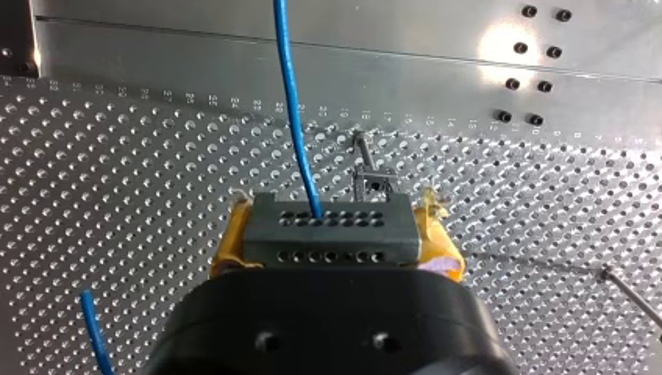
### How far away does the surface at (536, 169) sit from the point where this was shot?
From the lens, the surface at (536, 169) is about 45.4 cm away.

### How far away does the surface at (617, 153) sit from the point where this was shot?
From the lens, the surface at (617, 153) is about 44.8 cm away.

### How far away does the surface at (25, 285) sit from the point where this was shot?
From the lens, the surface at (25, 285) is about 49.3 cm away.

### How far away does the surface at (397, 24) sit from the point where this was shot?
From the lens, the surface at (397, 24) is about 40.2 cm away.

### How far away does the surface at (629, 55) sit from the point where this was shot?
From the lens, the surface at (629, 55) is about 41.4 cm away.

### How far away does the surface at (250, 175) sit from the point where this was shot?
From the lens, the surface at (250, 175) is about 45.2 cm away.

